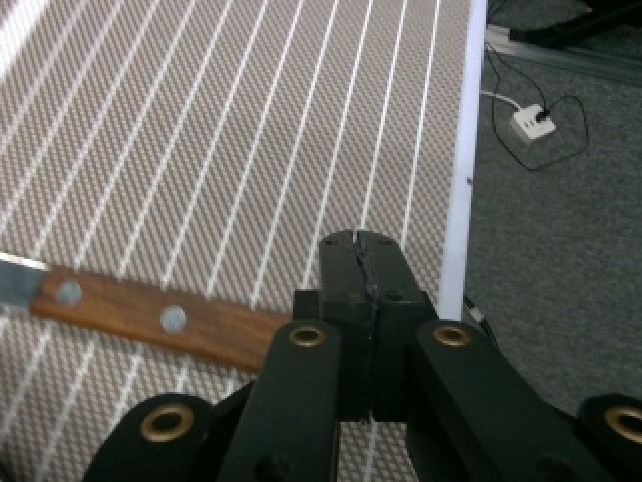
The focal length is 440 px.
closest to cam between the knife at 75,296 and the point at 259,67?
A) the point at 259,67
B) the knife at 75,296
B
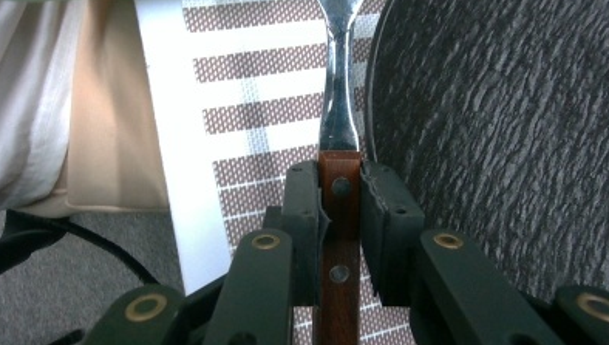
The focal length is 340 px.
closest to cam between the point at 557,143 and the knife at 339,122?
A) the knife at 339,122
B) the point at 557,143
A
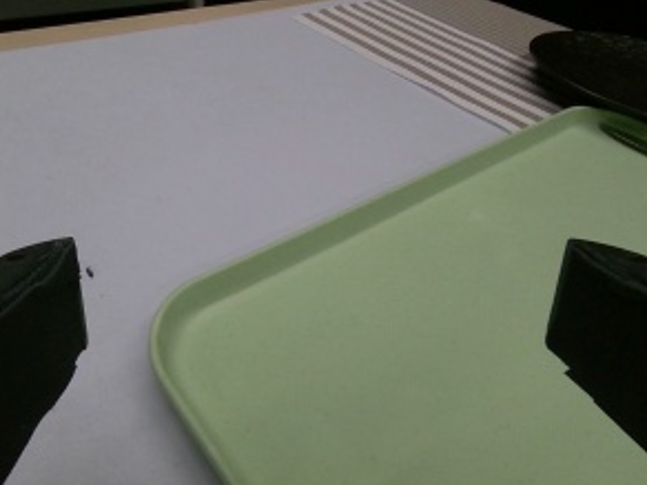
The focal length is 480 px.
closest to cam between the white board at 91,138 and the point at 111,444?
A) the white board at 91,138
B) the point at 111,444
B
